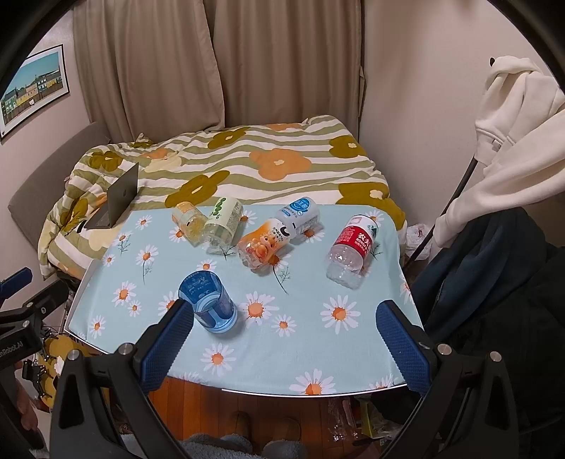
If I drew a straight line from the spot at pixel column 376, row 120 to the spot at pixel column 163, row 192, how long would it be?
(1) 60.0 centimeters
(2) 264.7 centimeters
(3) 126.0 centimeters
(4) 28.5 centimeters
(3) 126.0 centimeters
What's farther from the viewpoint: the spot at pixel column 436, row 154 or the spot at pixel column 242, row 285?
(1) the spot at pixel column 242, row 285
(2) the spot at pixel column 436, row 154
(2) the spot at pixel column 436, row 154
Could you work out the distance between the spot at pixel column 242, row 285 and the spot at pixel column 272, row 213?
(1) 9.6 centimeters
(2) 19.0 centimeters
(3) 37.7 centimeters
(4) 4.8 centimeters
(2) 19.0 centimeters
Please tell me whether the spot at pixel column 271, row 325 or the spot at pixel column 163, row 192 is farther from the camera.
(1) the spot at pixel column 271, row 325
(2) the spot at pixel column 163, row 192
(2) the spot at pixel column 163, row 192
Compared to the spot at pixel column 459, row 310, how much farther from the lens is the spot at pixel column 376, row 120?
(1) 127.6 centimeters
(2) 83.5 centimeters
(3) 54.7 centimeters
(2) 83.5 centimeters
